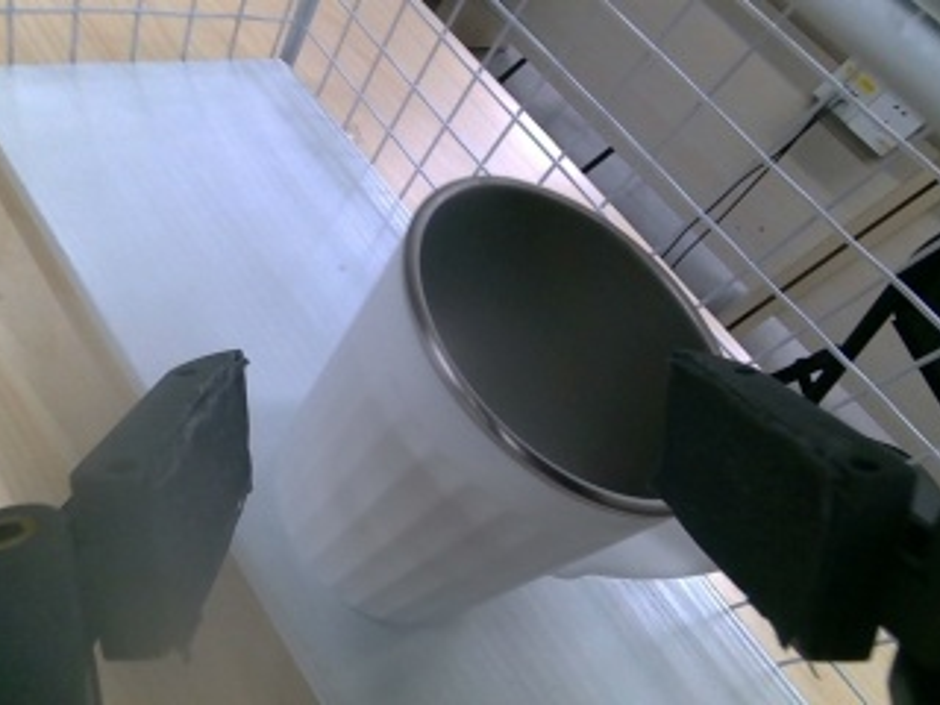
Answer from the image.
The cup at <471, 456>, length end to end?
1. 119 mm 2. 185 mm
1
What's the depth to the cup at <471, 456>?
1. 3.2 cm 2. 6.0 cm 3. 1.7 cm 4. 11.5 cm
4
